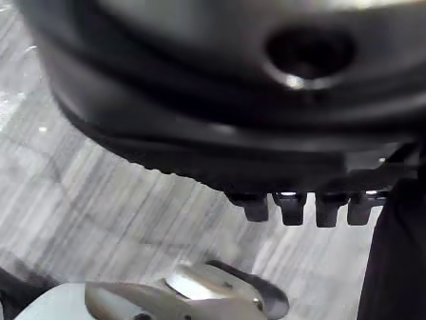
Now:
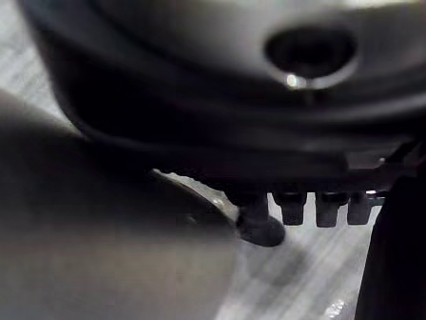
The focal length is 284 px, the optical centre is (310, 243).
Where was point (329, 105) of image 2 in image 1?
on the gripper
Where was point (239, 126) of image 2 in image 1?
on the gripper
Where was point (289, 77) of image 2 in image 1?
moved
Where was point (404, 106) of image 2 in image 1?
on the gripper
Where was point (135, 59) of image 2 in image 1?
on the gripper
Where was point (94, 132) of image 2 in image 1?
on the gripper
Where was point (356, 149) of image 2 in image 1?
on the gripper
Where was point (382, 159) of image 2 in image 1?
on the gripper
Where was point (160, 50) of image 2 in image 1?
on the gripper
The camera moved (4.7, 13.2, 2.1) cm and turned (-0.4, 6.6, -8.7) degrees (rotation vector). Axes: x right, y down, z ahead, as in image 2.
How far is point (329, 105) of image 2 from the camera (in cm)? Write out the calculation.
In image 1: it moves with the camera, so can't triangulate
Estimated depth ≈ 4.8 cm
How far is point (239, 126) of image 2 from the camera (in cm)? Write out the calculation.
In image 1: it moves with the camera, so can't triangulate
Estimated depth ≈ 5.1 cm
